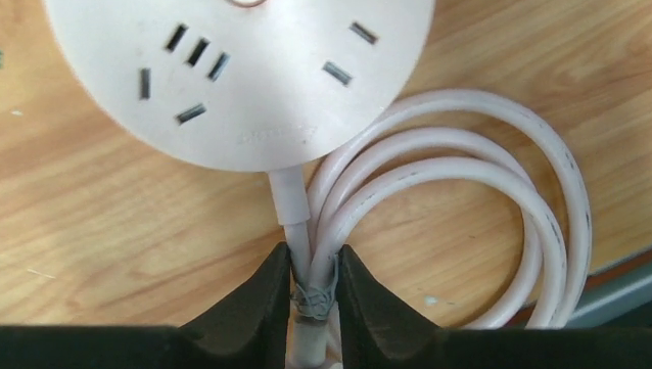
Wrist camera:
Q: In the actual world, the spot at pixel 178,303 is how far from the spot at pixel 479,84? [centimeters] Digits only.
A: 12.9
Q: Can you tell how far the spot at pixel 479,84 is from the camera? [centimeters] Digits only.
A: 15.4
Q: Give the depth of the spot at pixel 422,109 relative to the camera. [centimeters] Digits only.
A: 14.7
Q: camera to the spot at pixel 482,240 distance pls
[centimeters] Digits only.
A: 16.3
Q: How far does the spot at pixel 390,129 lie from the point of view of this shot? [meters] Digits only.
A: 0.151
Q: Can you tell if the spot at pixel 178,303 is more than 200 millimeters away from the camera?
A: no
